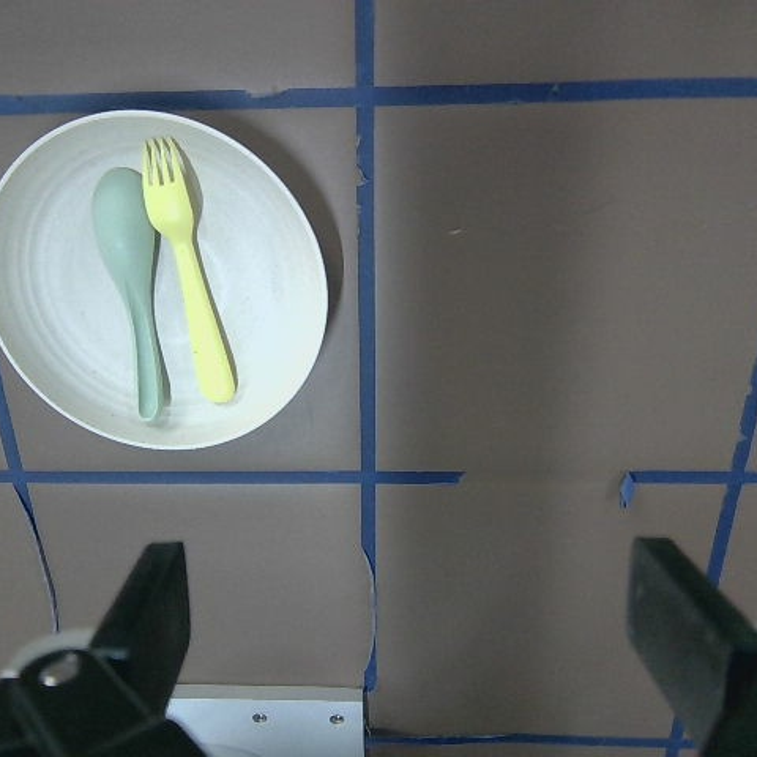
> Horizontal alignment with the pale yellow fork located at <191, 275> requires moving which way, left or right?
Left.
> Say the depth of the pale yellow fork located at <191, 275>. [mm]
429 mm.
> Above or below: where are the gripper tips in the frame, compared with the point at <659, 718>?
Above.
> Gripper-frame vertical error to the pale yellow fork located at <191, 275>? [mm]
Up 40 mm.
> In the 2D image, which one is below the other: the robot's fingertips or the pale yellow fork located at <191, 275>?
The robot's fingertips.
